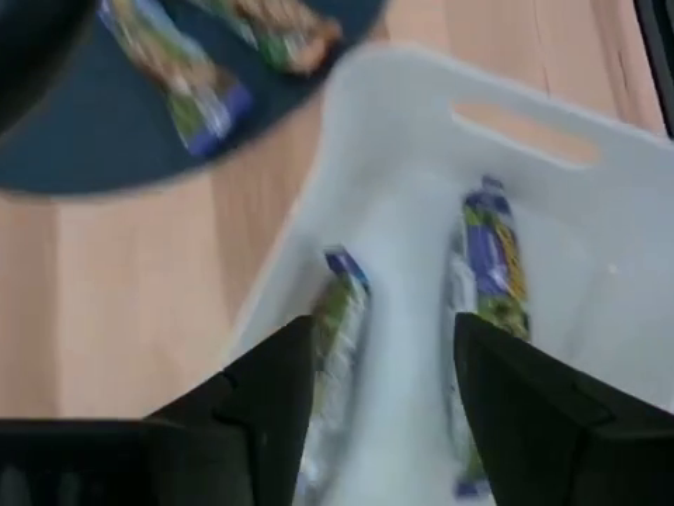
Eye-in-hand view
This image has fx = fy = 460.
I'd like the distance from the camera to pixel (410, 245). The distance between the lens and pixel (410, 245) is 22.4 cm.
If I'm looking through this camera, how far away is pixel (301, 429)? Measured from the camera, pixel (301, 429) is 8.7 cm away.
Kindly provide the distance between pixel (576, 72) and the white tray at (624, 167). Between pixel (576, 72) and the white tray at (624, 167), the distance is 9.6 cm.
